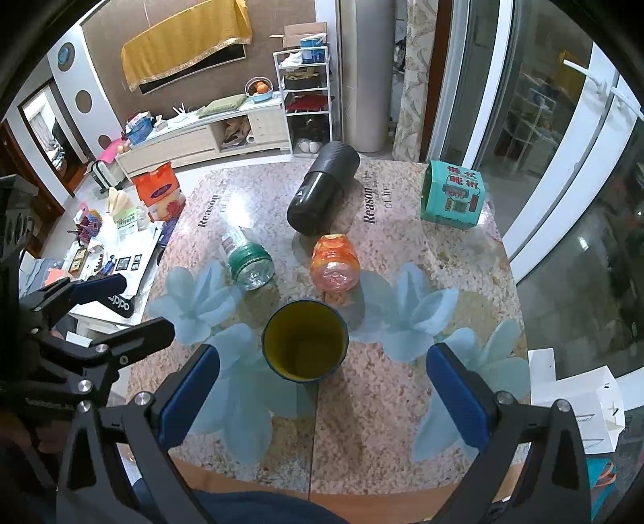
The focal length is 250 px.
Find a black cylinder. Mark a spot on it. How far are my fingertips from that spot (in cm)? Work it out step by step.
Where the fingertips would meet: at (326, 342), depth ≈ 12.9 cm
Black cylinder: at (309, 215), depth ≈ 34.8 cm
Ahead = object depth − fingertip depth = 34.8 − 12.9 = 21.9 cm
Right of the fingertips ≈ -2.2 cm
Down from the fingertips ≈ -12.0 cm
Straight-line distance = √(ahead² + right² + down²) = √(21.9² + (-2.2)² + (-12.0)²) = 25.1 cm
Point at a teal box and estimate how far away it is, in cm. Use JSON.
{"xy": [453, 197], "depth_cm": 32.1}
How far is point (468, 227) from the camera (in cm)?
36.1
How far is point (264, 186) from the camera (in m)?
0.47
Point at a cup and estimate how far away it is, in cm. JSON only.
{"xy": [305, 337], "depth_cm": 30.1}
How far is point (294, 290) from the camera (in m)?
0.35
